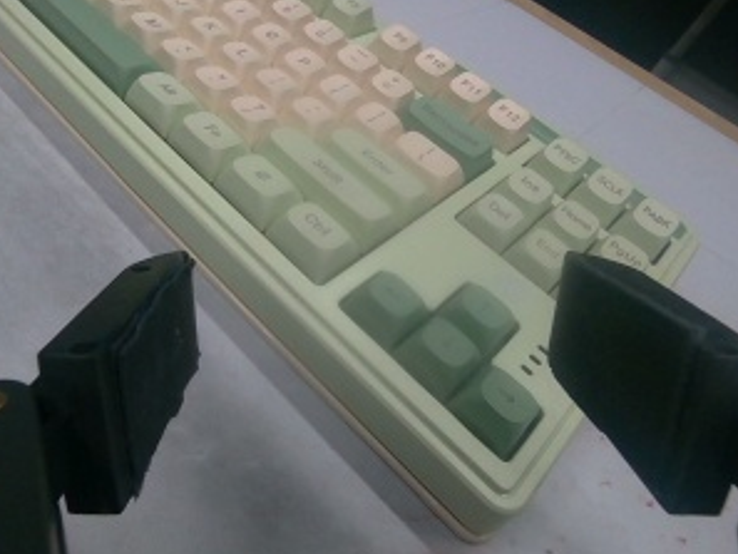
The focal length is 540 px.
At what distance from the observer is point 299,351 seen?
148 millimetres

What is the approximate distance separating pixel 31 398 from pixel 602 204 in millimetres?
186

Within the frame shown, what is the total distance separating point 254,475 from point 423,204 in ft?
0.317

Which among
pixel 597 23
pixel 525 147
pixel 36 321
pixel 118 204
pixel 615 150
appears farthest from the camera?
pixel 597 23

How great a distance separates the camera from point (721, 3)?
133.3cm

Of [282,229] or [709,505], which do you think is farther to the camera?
[282,229]

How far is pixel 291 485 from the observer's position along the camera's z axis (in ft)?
0.439

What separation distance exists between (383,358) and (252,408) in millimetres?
38

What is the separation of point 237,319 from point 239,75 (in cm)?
9.1

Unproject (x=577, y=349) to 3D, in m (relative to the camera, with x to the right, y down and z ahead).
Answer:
(0.035, 0.012, 0.092)

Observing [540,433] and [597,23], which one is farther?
[597,23]

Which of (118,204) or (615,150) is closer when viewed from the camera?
(118,204)

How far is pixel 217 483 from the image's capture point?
128 mm

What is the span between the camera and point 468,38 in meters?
0.346

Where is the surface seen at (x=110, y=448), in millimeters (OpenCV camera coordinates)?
(-32, 21, 65)

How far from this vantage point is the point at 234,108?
17.3 cm

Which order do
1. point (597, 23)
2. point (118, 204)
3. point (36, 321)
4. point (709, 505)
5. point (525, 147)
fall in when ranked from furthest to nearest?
point (597, 23)
point (525, 147)
point (118, 204)
point (36, 321)
point (709, 505)

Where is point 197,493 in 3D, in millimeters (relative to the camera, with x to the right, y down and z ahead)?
(-40, 51, 125)

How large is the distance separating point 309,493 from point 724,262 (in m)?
0.240

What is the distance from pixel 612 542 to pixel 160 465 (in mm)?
124

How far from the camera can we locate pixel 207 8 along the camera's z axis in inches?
8.29

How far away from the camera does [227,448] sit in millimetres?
134

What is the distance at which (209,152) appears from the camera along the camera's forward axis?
0.522ft
